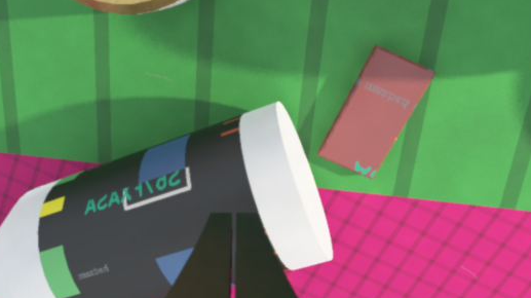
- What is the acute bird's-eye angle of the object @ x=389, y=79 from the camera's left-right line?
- approximately 66°
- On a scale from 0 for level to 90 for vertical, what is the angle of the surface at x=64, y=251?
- approximately 27°
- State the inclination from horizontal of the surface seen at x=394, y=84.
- approximately 0°
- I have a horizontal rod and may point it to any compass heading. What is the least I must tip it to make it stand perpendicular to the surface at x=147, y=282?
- approximately 79°
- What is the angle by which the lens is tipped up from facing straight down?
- approximately 22°
